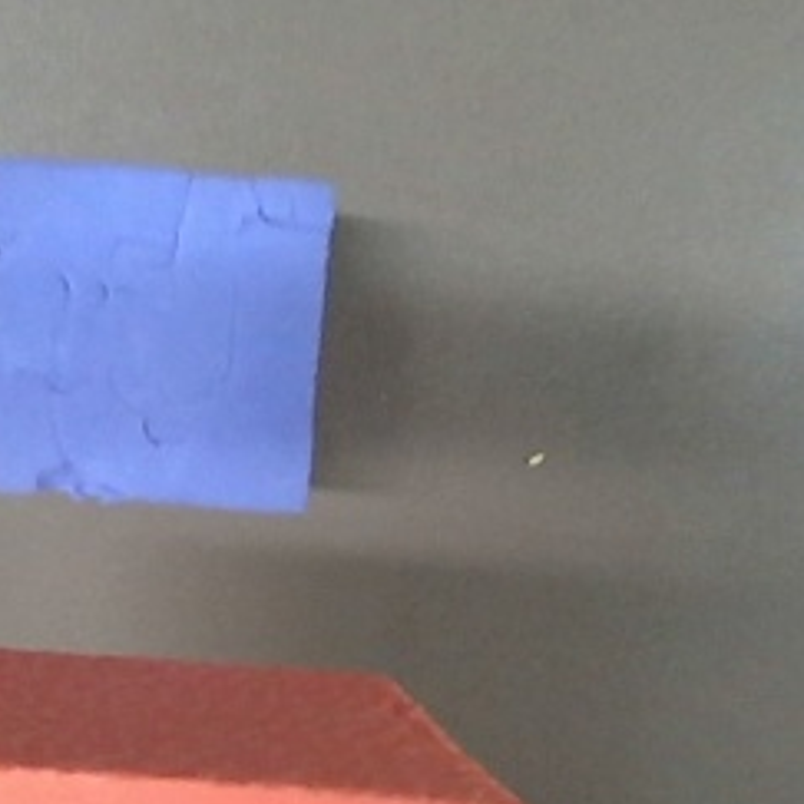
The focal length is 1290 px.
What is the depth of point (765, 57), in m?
0.28
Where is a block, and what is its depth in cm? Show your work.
Pixel: (147, 358)
Endpoints: (134, 496), (158, 170)
Span in the image = √((158 − 134)² + (496 − 170)²) = 327 px
Real span ≈ 5.8 cm
Depth = focal length × real span ÷ span in the image = 1290 × 5.8 ÷ 327 = 22.9 cm
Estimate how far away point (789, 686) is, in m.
0.32
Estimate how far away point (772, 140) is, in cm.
28.4
